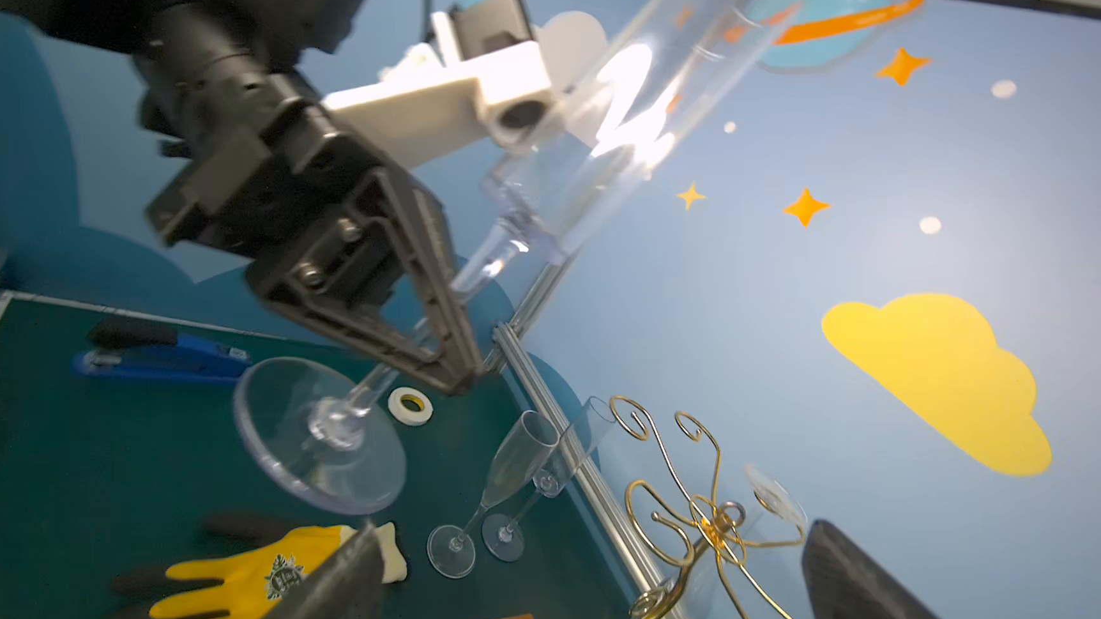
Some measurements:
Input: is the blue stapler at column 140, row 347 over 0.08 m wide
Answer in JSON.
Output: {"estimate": false}
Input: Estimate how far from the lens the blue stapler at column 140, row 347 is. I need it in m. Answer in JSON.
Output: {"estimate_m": 0.505}
